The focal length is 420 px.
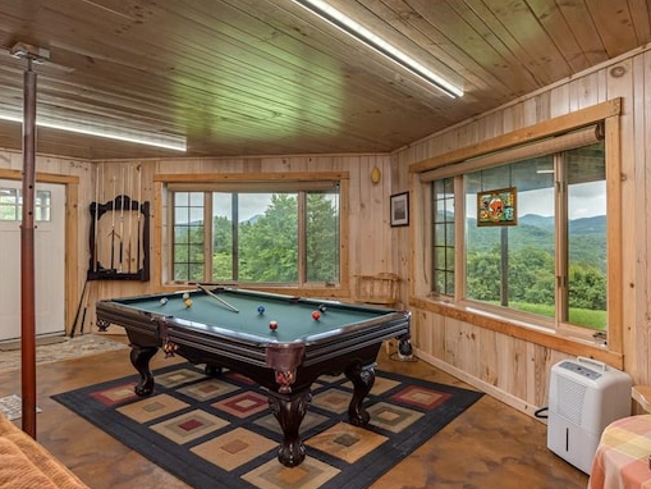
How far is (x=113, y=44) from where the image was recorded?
236 centimetres

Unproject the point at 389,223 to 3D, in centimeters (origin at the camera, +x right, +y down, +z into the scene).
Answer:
(78, -26, 502)

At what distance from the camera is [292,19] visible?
202 centimetres

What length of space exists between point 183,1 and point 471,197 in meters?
2.98

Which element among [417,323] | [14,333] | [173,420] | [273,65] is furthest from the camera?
[14,333]

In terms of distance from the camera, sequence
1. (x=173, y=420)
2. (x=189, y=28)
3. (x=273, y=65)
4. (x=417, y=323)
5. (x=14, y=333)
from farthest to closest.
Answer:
(x=14, y=333) > (x=417, y=323) > (x=173, y=420) > (x=273, y=65) > (x=189, y=28)

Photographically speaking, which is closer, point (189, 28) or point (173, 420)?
point (189, 28)

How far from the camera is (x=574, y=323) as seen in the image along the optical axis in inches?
116

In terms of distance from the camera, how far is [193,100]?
131 inches

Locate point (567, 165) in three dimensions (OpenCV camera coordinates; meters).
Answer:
(1.80, -0.58, 2.99)

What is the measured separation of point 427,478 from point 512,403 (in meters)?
1.26

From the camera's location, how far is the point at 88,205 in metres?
5.82

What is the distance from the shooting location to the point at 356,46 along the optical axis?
2.31 meters

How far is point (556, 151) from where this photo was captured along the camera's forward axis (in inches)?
115

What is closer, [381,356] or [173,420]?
[173,420]

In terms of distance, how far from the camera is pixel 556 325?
302cm

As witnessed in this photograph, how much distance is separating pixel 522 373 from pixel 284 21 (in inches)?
114

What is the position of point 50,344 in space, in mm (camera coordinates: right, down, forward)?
(-3235, 1184, 5177)

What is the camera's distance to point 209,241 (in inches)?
221

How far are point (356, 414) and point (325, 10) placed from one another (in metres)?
2.52

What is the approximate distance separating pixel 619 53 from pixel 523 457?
2.47 metres

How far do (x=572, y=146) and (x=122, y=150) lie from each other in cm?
482
